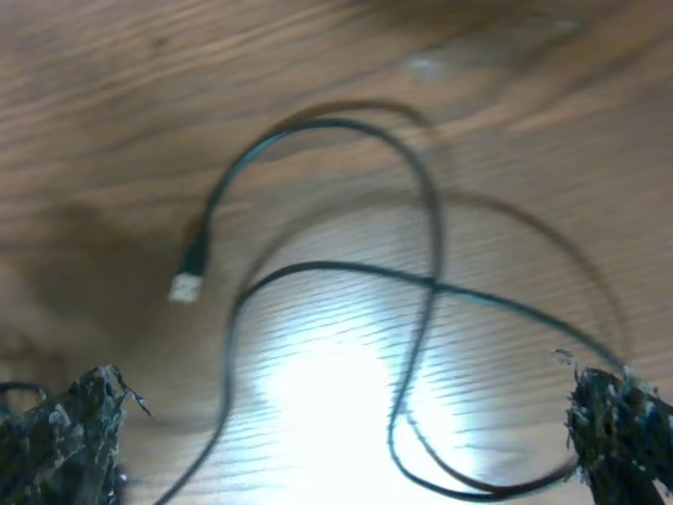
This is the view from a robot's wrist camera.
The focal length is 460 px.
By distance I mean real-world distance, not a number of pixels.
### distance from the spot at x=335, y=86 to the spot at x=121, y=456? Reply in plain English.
Straight-line distance, the spot at x=335, y=86 to the spot at x=121, y=456: 0.263 meters.

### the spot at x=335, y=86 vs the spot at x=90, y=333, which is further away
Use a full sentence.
Out of the spot at x=335, y=86 and the spot at x=90, y=333, the one further from the camera is the spot at x=90, y=333.

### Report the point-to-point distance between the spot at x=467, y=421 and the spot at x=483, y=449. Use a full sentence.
The segment joining the spot at x=467, y=421 and the spot at x=483, y=449 has a length of 0.020 meters.

